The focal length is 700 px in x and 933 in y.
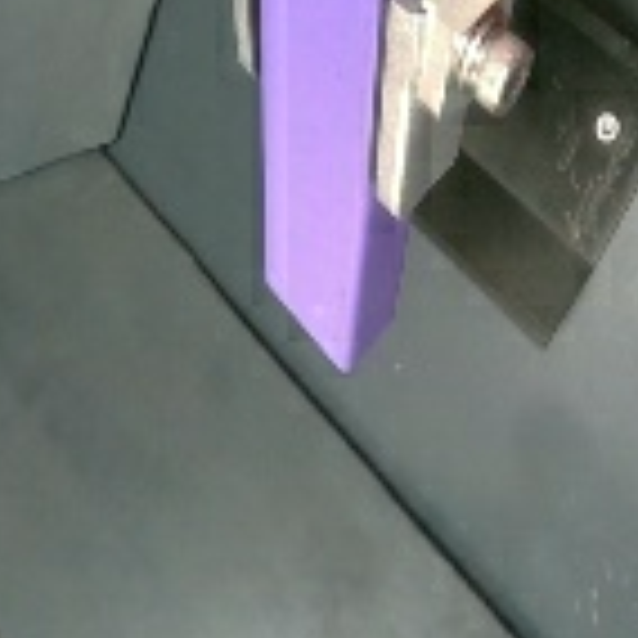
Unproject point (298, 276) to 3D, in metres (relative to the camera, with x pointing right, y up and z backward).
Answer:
(-0.005, 0.009, -0.181)

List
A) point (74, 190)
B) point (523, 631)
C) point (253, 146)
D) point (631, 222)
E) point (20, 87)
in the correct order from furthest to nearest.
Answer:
point (74, 190) > point (20, 87) > point (253, 146) > point (523, 631) > point (631, 222)

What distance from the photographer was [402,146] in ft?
0.408

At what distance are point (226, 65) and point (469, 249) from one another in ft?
0.611

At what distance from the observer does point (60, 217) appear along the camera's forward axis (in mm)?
484

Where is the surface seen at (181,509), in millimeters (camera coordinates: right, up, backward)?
(-81, -83, -420)

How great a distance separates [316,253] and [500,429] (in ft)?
0.780

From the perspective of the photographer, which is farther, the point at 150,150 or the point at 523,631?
the point at 150,150

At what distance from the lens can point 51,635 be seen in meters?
0.406

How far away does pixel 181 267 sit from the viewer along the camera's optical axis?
0.465 meters

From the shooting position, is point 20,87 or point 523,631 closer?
point 523,631

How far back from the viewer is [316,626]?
396mm

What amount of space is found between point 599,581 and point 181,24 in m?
0.344

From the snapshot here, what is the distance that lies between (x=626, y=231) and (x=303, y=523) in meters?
0.211

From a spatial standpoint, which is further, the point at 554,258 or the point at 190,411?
the point at 190,411

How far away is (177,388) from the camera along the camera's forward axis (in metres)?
0.441

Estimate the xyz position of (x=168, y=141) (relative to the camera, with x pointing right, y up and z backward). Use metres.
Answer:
(-0.102, 0.091, -0.468)

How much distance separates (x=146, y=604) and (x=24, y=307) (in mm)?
171

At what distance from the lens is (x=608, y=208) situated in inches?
12.73

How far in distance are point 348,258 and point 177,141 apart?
331 millimetres

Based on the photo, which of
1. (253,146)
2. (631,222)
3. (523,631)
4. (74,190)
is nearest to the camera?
(631,222)

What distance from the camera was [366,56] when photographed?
4.72 inches

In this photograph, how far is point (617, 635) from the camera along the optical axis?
36.6 centimetres
